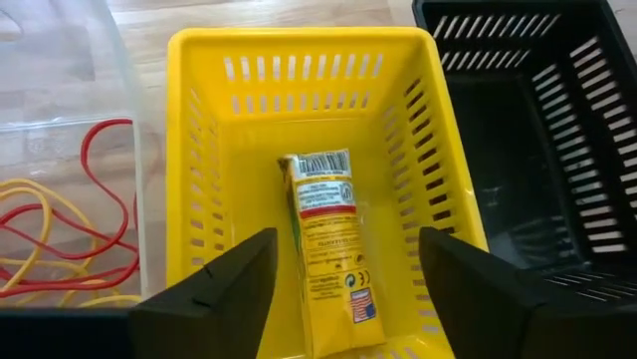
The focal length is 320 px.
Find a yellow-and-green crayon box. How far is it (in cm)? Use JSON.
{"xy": [326, 249], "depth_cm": 14.8}
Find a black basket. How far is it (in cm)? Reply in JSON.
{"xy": [538, 130], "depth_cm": 20.2}
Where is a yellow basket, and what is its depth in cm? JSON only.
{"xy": [299, 40], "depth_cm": 13.3}
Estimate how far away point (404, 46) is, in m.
0.14
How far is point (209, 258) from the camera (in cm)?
12.9
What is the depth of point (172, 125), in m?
0.12
